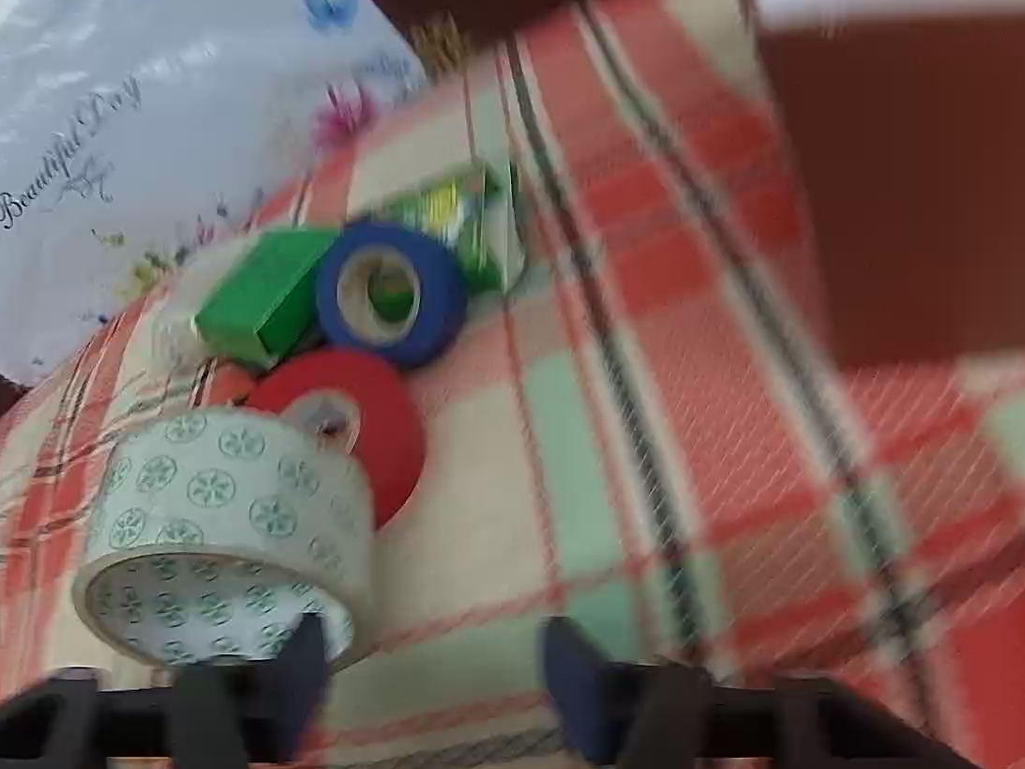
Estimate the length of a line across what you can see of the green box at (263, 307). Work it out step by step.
Actual size ≈ 7.4 cm
Opposite edges: (224, 356), (330, 226)
Size in pixels = sqrt((330 - 224)^2 + (356 - 226)^2) = 168 px
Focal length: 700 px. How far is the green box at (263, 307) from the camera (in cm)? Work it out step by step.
Distance = focal length * actual size / size in pixels = 700 * 7.4 / 168 = 30.8 cm
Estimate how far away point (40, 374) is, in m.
0.581
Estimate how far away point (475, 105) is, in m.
0.342
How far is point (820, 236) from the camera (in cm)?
13.4
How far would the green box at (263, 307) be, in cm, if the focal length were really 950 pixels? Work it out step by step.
Distance = focal length * actual size / size in pixels = 950 * 7.4 / 168 = 41.8 cm
